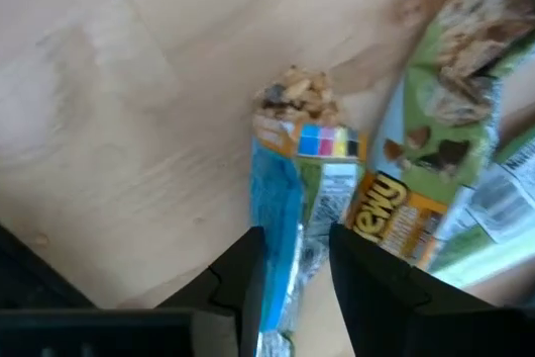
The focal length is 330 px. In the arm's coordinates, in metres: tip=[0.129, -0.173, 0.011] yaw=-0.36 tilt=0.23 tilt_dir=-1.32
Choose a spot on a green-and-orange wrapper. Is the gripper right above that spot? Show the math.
Green-and-orange wrapper: at (443, 146)
Where the gripper would land: (294, 235)
Gap right in the picture ~ 0.050 m
Gap up in the picture ~ 0.027 m
Picture right, in the arm's axes = (cos(yaw), sin(yaw)) = (cos(-0.36), sin(-0.36)) = (0.936, -0.352)
Picture up, in the arm's axes = (-sin(yaw), cos(yaw)) = (0.352, 0.936)
Move = gap right * picture right + gap up * picture up = 0.050 * (0.936, -0.352) + 0.027 * (0.352, 0.936) = (0.056, 0.008) m
Goal = tip + move = (0.129, -0.173) + (0.056, 0.008) = (0.185, -0.165) m
Length of the move = sqrt(0.056**2 + 0.008**2) = 0.057 m
Lined up (within 0.02 m)? 0.057 >= 0.02, so no
